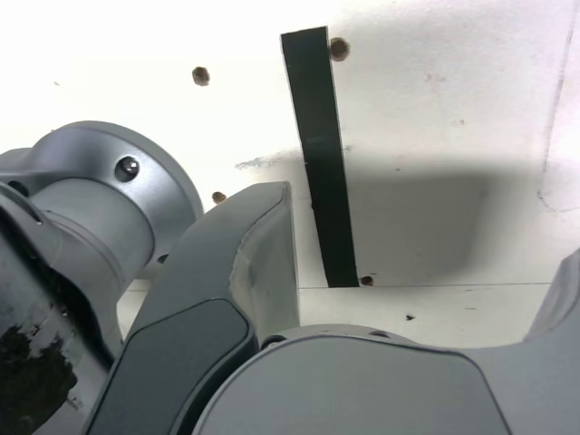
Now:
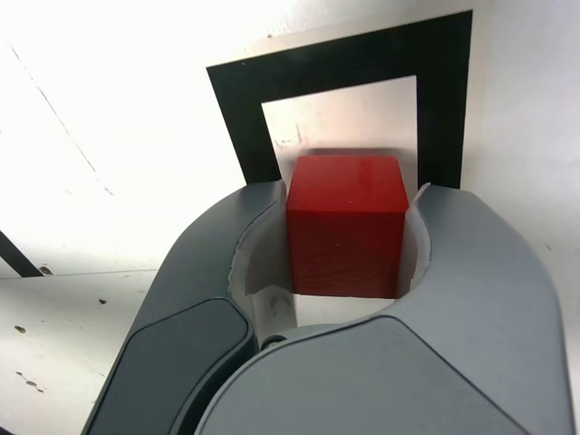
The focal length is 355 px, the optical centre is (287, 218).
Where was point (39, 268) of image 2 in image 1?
[360, 278]
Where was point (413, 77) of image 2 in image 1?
out of view
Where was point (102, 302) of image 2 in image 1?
[409, 318]
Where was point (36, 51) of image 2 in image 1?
out of view
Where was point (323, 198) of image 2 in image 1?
out of view
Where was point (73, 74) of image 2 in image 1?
out of view
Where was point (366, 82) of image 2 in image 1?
out of view
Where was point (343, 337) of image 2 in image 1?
on the gripper
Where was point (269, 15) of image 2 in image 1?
out of view
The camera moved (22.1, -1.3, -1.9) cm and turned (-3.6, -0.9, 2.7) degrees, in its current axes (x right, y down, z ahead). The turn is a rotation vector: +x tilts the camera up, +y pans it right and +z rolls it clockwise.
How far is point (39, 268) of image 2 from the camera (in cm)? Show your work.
In image 1: (360, 278)
Lens distortion: small
With the camera's turn undone = (360, 278) rotated by (3.6, 0.9, -2.7) degrees = (367, 252)
Disparity in x = 367 - 39 = 328 px
Pixels from centre = 367 - 287 = 80 px
Depth = (focal length * move right - pixels from centre * move ahead) / disparity = (355 * 22.1 - 80 * (-1.9)) / 328 = (7845.5 - (-152)) / 328 = 7997.5 / 328 = 24.4 cm
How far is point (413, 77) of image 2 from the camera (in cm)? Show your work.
In image 1: out of view, so can't triangulate
Estimated depth ~ 13.3 cm
